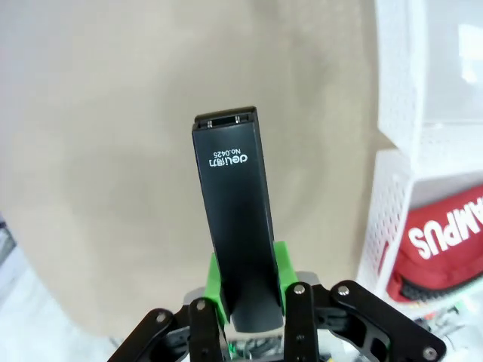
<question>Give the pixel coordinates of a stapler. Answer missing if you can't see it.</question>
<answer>(235, 218)</answer>
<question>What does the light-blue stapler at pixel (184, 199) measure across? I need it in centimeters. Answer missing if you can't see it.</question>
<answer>missing</answer>
